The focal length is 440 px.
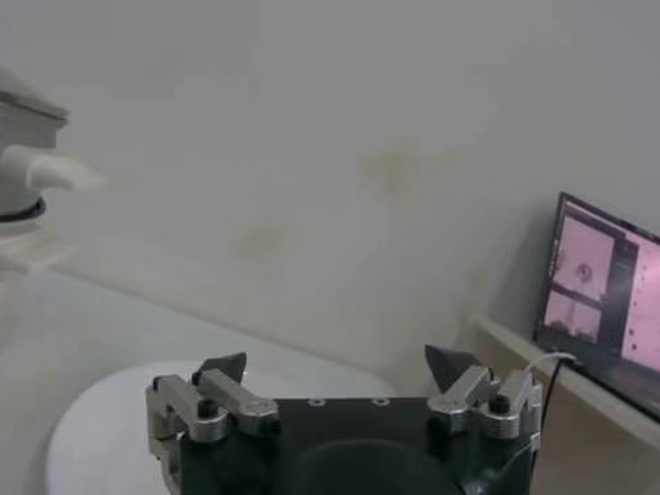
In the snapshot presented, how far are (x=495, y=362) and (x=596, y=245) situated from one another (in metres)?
0.26

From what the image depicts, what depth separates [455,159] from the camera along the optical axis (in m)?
0.73

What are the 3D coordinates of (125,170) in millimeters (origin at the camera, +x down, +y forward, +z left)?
(-111, 628, 294)

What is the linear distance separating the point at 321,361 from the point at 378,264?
180 millimetres

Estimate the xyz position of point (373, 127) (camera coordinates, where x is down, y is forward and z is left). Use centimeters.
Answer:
(-18.8, 69.9, -6.7)

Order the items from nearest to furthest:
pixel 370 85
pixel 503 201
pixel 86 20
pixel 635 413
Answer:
pixel 635 413 → pixel 86 20 → pixel 370 85 → pixel 503 201

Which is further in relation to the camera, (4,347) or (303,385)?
(303,385)

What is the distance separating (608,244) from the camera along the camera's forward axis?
0.76 metres

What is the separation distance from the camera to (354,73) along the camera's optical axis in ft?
2.24

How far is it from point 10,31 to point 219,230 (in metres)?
0.37

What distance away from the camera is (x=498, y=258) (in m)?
0.77

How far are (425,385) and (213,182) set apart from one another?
49.4cm

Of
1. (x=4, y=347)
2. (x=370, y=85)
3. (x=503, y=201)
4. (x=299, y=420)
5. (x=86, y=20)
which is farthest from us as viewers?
(x=503, y=201)

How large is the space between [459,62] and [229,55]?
0.36 meters

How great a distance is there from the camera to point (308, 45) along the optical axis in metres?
0.67

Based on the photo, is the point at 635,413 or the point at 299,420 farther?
the point at 635,413

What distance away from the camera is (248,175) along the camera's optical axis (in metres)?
0.67

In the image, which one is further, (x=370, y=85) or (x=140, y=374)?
(x=370, y=85)

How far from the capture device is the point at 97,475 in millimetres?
290

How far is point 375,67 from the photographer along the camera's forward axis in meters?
0.69

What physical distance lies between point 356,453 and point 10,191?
0.28 meters

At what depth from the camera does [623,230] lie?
772mm

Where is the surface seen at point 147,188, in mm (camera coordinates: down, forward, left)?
(-85, 638, 267)
